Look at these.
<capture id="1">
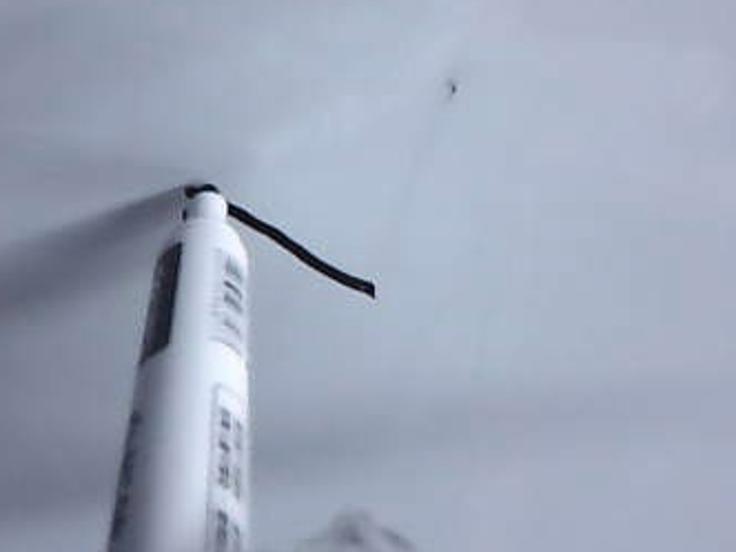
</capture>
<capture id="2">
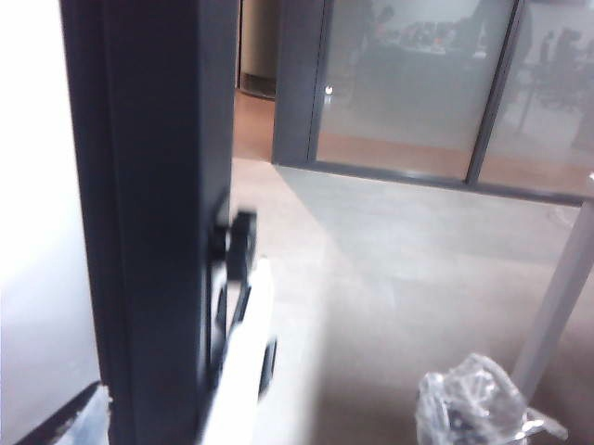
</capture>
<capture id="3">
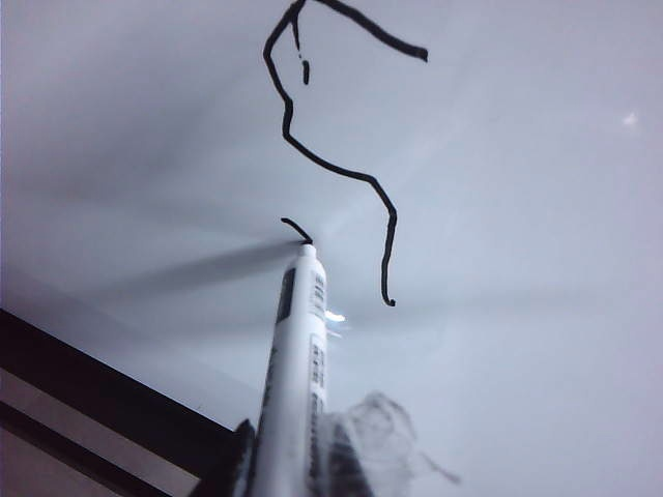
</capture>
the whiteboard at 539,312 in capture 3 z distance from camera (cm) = 16.5
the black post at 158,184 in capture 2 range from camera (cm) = 10.7
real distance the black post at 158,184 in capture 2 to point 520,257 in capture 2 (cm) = 222.7
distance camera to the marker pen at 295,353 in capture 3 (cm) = 11.6
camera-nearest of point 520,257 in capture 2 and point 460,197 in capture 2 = point 520,257 in capture 2
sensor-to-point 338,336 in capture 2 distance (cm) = 143.6
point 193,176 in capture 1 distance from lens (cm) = 18.9
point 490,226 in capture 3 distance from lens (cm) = 15.0
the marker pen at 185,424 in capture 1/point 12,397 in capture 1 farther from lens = point 12,397 in capture 1
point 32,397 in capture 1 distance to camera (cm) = 23.8
